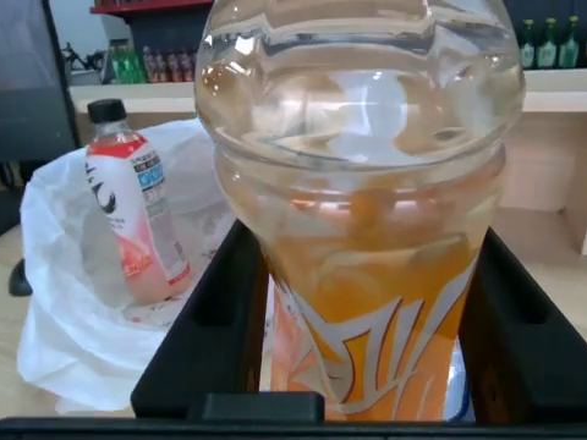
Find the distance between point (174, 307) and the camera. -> 0.435 meters
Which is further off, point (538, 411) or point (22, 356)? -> point (22, 356)
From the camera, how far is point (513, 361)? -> 0.070 meters
